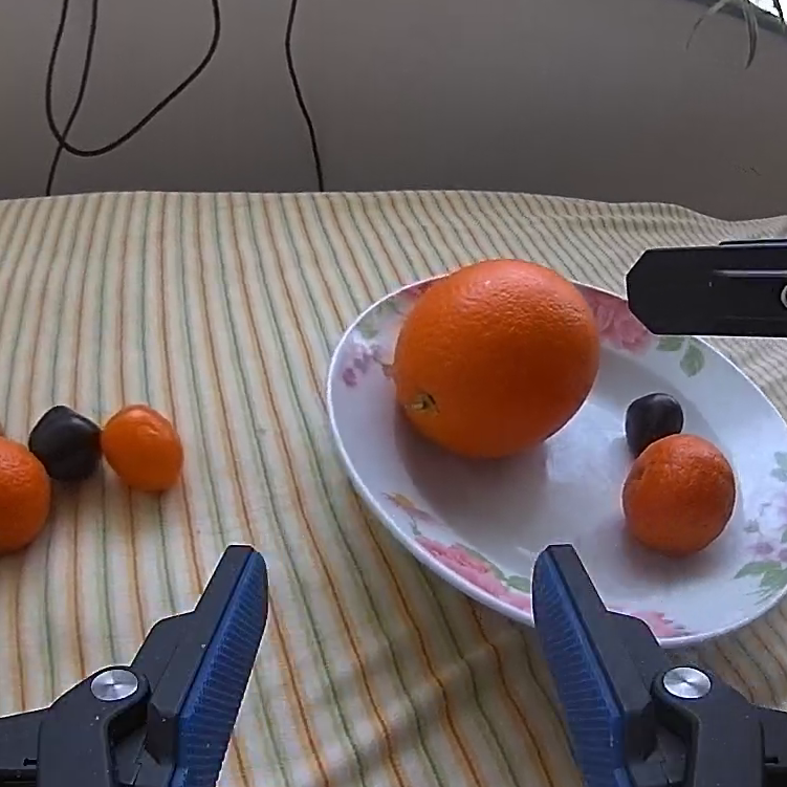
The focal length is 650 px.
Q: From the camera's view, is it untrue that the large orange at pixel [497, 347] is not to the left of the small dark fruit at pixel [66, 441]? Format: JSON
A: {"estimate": "no"}
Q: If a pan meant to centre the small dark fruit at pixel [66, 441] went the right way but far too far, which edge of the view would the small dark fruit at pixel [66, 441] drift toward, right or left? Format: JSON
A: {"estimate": "right"}
